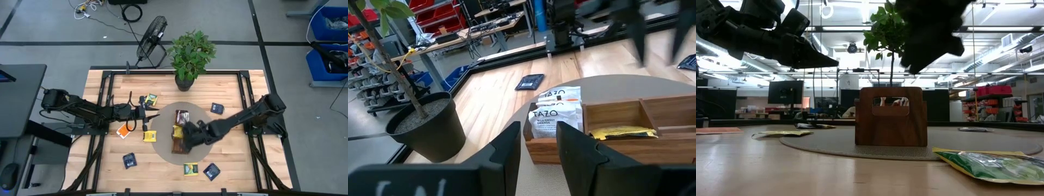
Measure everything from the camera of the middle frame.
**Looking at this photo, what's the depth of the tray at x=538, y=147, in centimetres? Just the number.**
24.3

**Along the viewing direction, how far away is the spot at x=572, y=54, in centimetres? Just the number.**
56.2

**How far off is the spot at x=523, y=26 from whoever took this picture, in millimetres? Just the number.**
3751

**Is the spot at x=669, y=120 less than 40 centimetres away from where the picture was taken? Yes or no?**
yes

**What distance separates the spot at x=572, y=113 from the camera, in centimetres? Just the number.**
22.3

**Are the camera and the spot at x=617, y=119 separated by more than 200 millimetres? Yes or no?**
yes

